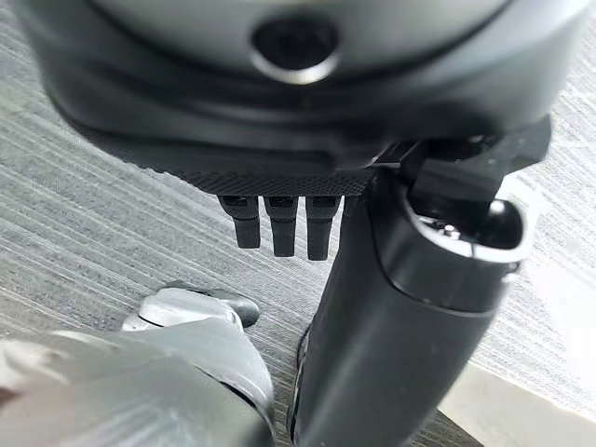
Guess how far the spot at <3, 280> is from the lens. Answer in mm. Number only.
482
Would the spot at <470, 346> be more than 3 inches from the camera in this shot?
no
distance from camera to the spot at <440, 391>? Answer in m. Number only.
0.066
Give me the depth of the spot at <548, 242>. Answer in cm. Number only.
73.7
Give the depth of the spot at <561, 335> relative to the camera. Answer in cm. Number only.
75.5
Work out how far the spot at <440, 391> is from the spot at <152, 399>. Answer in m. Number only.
0.117
